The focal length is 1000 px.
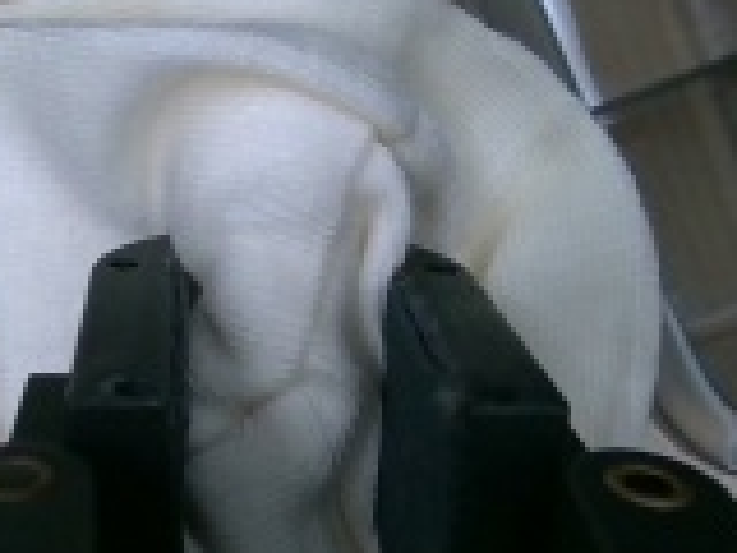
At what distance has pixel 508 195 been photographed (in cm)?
9.7

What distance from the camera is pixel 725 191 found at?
249 millimetres

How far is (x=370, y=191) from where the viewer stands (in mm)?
91

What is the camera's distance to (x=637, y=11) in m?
0.248

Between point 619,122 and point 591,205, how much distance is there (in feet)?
0.511

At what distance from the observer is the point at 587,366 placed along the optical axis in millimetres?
99

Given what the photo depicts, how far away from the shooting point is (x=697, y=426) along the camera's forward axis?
0.165 m

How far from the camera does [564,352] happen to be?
0.322 feet

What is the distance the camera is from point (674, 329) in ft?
0.535

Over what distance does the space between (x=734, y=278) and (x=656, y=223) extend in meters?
0.021

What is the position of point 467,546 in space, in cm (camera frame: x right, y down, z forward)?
(0.7, 2.0, 7.7)

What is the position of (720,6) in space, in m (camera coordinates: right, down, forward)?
(0.080, -0.063, 0.250)

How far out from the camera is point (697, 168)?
0.248 metres

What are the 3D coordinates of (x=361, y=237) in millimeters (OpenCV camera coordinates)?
(-1, -4, 92)
